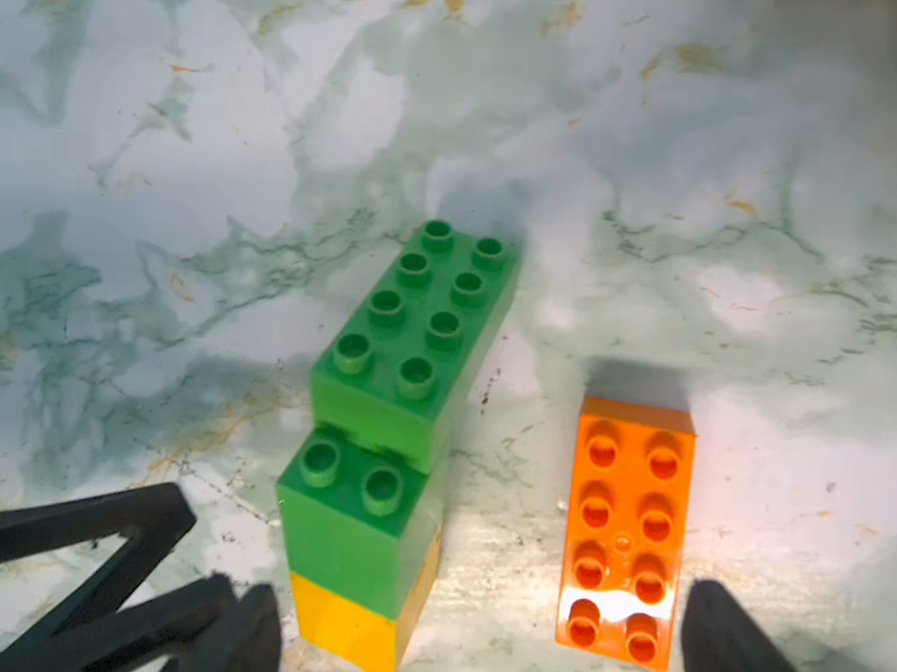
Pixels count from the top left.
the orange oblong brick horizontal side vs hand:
right
